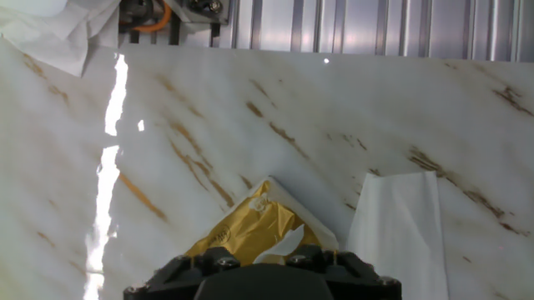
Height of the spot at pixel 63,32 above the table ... 2.5 centimeters
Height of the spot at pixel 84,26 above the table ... 2.1 centimeters
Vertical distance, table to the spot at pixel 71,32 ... 2.2 centimeters
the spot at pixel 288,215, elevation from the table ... 5.2 centimeters
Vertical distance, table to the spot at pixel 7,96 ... 0.0 centimeters
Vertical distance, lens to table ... 36.1 centimeters
